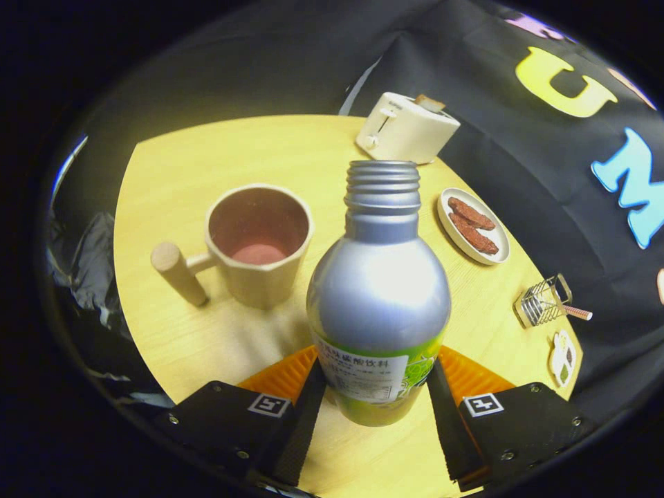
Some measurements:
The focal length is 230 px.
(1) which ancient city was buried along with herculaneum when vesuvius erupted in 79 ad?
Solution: pompeii was buried in that eruption.
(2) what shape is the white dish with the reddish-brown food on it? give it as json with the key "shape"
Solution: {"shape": "oval"}
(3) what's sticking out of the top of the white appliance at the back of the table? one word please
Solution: bread
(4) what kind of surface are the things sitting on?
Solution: a light yellow wooden tabletop
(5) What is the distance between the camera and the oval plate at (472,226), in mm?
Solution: I'd say 408 millimeters.
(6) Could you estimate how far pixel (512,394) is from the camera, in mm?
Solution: Depth: 50 millimeters.
